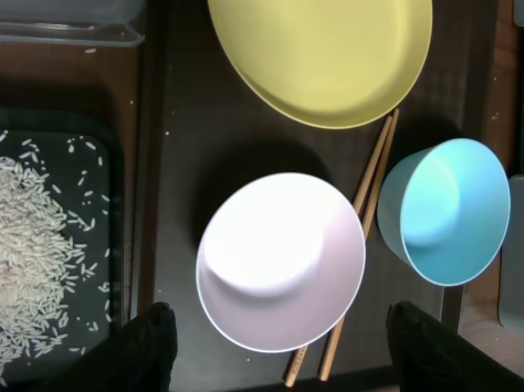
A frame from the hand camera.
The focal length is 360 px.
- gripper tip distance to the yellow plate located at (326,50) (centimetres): 24
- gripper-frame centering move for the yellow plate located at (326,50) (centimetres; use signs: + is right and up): (4, 5)
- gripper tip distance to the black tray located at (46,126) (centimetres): 20
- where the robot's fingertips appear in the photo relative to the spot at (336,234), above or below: below
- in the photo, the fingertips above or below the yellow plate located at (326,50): below
